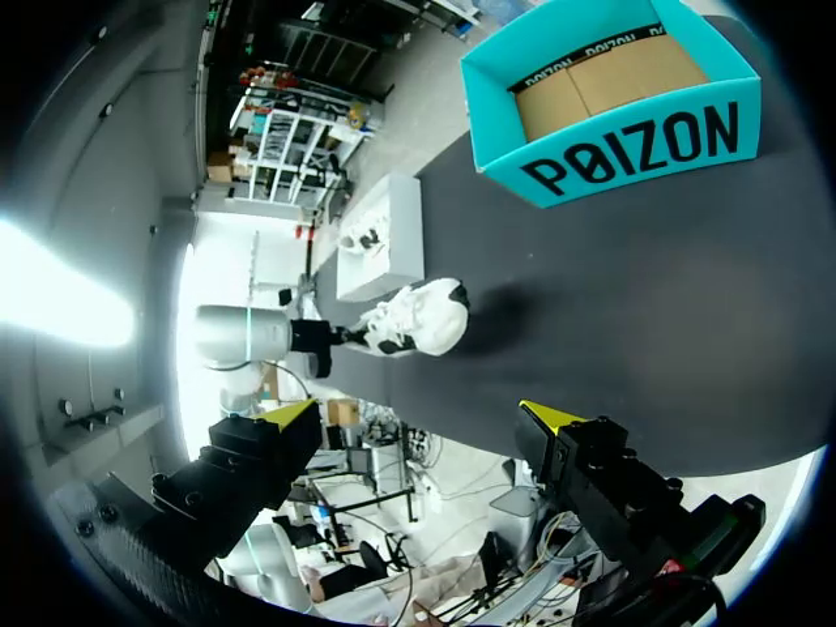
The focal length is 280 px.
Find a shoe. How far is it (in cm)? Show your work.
Position in the image: (425, 319)
Endpoints: (403, 287), (418, 351)
Size in the image = sqrt((418 - 403)^2 + (351 - 287)^2) = 66 px
True size: about 10.3 cm
Depth = focal length * true size / size in the image = 280 * 10.3 / 66 = 43.7 cm
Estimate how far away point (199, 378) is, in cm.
354.6
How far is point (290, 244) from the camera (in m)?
4.812
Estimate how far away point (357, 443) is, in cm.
235.0
